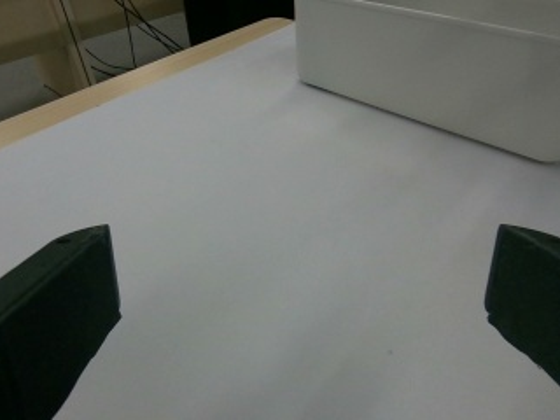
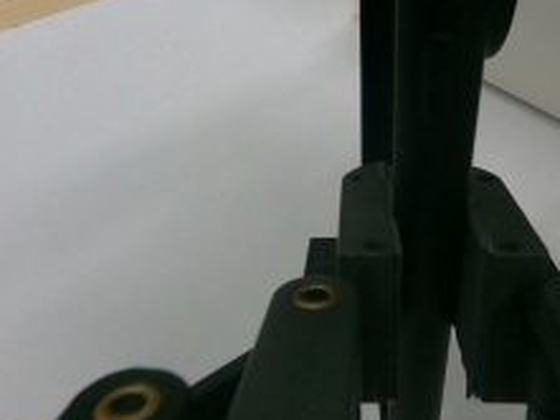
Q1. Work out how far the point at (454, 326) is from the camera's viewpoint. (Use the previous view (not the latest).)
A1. Around 20.8 centimetres

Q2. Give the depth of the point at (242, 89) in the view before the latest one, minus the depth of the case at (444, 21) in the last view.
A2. 35.6 centimetres

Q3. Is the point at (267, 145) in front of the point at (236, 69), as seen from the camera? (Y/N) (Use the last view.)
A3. Y

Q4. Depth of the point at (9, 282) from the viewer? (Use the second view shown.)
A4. Around 23.5 centimetres

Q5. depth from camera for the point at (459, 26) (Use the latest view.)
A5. Around 6.3 centimetres

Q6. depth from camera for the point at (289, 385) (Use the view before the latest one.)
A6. Around 18.3 centimetres

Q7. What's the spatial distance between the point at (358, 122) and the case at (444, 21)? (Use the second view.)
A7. Around 23.6 centimetres

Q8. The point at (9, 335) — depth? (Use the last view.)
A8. Around 21.9 centimetres

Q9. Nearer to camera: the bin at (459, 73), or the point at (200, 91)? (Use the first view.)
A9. The bin at (459, 73)

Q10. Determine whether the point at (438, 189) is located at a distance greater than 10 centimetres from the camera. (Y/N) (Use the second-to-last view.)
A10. Y

